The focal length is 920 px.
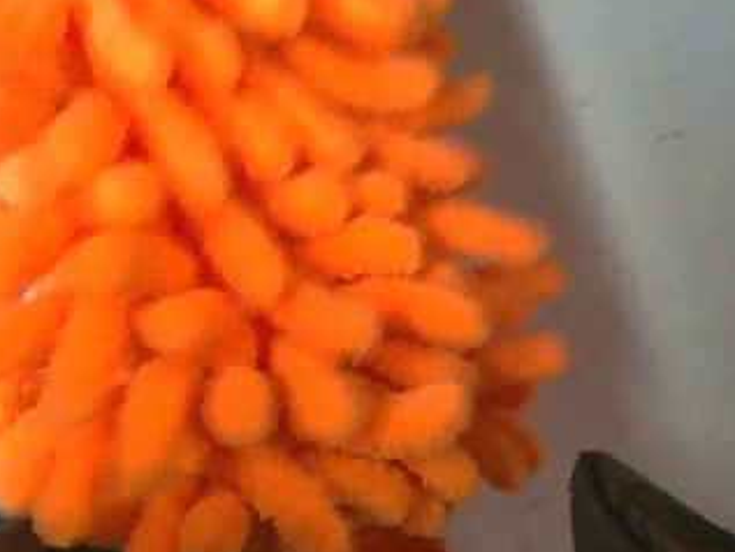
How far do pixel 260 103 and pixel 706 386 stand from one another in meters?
0.147

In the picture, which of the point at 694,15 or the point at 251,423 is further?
the point at 694,15

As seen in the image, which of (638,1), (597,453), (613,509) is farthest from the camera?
(638,1)

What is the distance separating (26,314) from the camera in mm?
99

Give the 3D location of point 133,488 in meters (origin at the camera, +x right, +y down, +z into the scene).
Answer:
(-0.026, 0.023, 0.099)

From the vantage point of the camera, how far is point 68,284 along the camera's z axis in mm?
100

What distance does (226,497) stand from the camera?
0.101 metres

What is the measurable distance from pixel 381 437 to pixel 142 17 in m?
0.053

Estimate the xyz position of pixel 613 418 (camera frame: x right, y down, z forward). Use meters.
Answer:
(0.057, 0.033, 0.208)

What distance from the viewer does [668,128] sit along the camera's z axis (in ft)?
0.720

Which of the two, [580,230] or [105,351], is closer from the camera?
[105,351]

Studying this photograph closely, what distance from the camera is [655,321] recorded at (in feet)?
0.696

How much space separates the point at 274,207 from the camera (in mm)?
105

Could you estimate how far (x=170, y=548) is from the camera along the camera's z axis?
100 millimetres

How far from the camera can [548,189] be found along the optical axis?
0.214 m

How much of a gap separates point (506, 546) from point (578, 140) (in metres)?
0.095

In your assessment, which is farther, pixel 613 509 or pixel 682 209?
pixel 682 209

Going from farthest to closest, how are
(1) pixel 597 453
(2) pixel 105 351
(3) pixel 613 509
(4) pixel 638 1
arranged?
(4) pixel 638 1, (1) pixel 597 453, (3) pixel 613 509, (2) pixel 105 351

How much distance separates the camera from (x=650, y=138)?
219 millimetres

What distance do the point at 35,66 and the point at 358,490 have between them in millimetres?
58

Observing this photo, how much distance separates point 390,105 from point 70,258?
1.60 inches

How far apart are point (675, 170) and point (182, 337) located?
155mm

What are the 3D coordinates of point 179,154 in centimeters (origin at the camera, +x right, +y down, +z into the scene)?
(-2.0, -1.3, 10.1)
